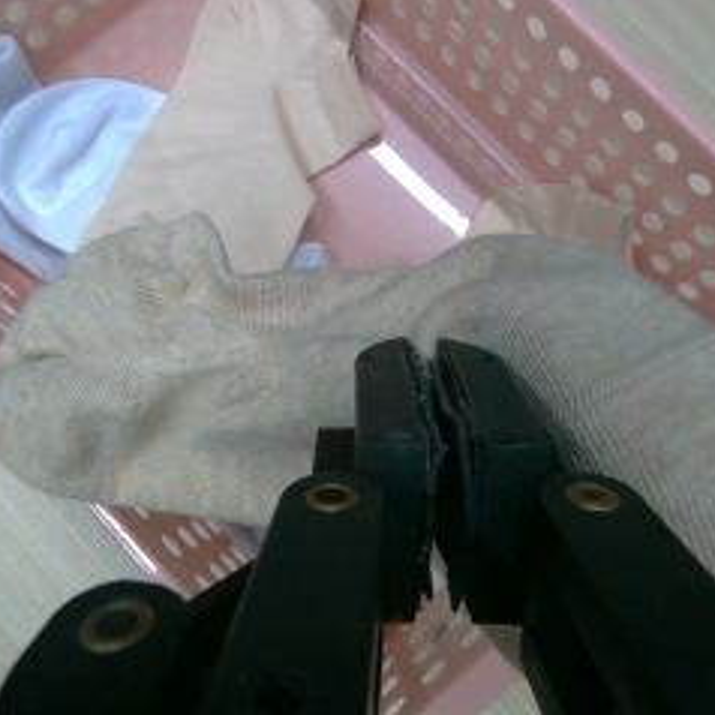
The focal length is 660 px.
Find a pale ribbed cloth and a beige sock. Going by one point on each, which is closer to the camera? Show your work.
Pale ribbed cloth: at (157, 392), depth ~ 14.9 cm
Beige sock: at (265, 115), depth ~ 27.2 cm
Comparison: 14.9 < 27.2
Closer to the camera: pale ribbed cloth
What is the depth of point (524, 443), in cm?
7.6
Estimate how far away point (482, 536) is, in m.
0.077
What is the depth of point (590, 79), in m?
0.217
